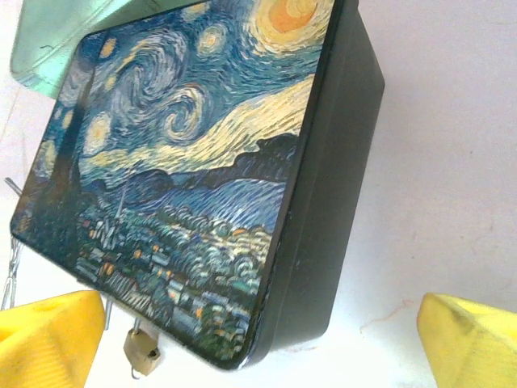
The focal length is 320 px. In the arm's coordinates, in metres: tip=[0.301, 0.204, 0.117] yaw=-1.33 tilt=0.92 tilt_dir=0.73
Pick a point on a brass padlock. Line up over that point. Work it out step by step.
Brass padlock: pixel (140, 347)
Where the gripper would land: (356, 302)
Gap right in the image ≈ -0.154 m
Gap up in the image ≈ -0.033 m
Image right, in the arm's axes = (cos(yaw), sin(yaw)) = (cos(-1.33), sin(-1.33)) = (0.238, -0.971)
Image up, in the arm's axes = (-sin(yaw), cos(yaw)) = (0.971, 0.238)
Move = gap right * image right + gap up * image up = -0.154 * (0.238, -0.971) + (-0.033) * (0.971, 0.238) = (-0.069, 0.142) m
Goal = tip + move = (0.301, 0.204) + (-0.069, 0.142) = (0.232, 0.346) m
Distance to move = sqrt((-0.069)^2 + 0.142^2) = 0.158 m
Lined up before moving (within 0.02 m)? 0.158 >= 0.02, so no
